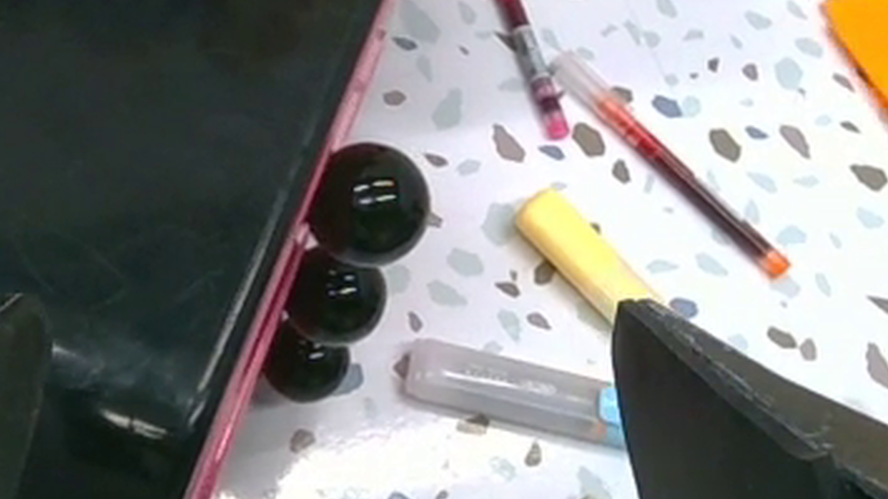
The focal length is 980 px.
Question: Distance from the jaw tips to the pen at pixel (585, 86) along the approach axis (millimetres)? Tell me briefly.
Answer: 253 mm forward.

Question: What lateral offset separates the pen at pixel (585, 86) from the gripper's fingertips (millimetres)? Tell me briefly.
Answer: I'd say 106 mm right.

